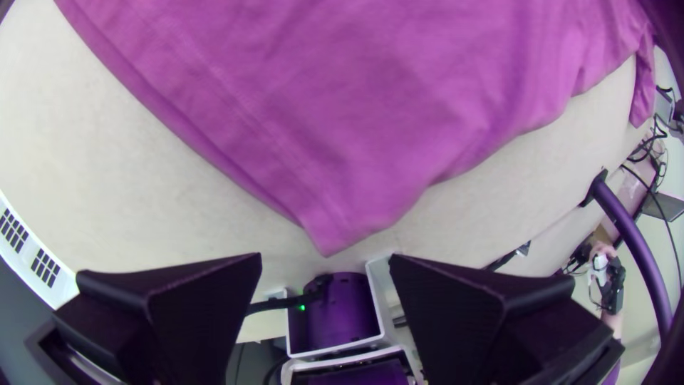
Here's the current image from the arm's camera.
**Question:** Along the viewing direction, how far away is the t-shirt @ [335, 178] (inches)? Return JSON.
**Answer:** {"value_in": 4.4}

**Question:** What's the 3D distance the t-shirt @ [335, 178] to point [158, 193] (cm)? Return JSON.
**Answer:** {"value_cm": 9.4}

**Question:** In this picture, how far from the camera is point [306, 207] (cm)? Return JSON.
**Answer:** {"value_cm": 12.0}

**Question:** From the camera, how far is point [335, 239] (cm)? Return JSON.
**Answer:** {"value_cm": 13.0}

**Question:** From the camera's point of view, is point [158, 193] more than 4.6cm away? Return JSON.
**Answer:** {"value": true}

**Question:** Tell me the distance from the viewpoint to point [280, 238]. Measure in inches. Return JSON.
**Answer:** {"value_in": 5.6}

